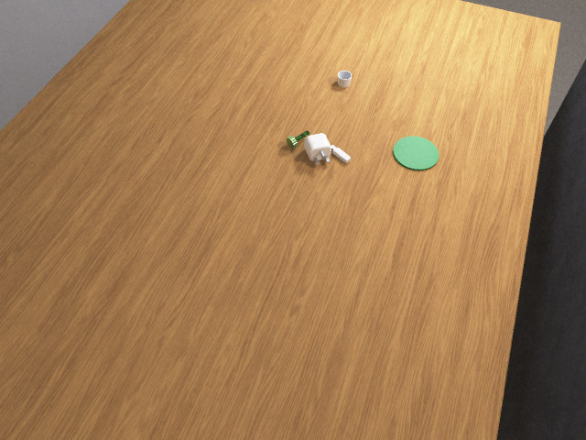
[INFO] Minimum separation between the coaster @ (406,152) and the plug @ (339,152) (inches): 3
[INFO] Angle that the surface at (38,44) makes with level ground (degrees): 90
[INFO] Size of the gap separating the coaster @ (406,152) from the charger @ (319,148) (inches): 5
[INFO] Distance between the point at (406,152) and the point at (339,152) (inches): 5
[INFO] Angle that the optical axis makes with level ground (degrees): 54
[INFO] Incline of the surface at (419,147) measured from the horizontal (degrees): 0
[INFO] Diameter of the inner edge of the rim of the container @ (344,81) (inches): 1
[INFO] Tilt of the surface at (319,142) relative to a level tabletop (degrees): 2
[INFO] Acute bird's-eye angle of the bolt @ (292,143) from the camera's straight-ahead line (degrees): 48
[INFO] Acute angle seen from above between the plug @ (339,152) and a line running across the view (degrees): 48
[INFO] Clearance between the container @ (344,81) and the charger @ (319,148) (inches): 7
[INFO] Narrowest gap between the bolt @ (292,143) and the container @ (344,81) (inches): 7
